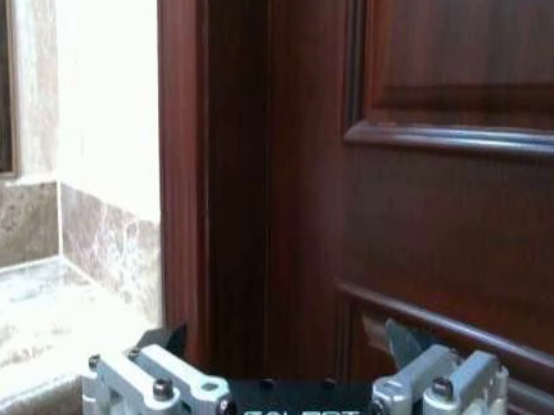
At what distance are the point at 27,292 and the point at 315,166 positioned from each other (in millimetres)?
491

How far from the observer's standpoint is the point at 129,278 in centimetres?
60.6

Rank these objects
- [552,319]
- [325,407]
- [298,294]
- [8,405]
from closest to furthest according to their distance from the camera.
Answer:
[325,407]
[552,319]
[8,405]
[298,294]

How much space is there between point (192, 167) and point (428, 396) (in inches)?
15.60

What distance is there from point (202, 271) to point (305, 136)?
0.573ft

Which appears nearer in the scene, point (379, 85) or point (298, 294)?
point (379, 85)

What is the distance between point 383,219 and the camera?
447 millimetres

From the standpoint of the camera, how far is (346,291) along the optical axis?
486mm

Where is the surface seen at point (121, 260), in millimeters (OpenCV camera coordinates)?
(-232, 58, 619)

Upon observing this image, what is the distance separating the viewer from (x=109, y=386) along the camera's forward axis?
13.7 centimetres

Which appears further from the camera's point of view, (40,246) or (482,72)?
(40,246)

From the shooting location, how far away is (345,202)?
47.8 cm

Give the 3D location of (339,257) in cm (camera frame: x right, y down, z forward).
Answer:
(7.2, 4.3, 48.8)

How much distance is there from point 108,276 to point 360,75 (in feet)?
1.472

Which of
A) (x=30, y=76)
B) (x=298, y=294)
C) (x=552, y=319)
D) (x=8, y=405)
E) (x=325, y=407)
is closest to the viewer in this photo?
(x=325, y=407)

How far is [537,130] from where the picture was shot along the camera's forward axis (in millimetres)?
346

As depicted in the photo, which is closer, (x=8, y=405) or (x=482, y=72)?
(x=482, y=72)

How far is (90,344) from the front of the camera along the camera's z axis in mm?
528

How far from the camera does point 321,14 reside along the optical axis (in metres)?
0.479

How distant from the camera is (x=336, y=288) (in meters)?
0.496

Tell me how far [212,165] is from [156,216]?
0.358ft

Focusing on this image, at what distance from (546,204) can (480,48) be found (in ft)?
0.373

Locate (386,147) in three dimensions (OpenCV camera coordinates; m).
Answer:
(0.113, -0.048, 0.438)
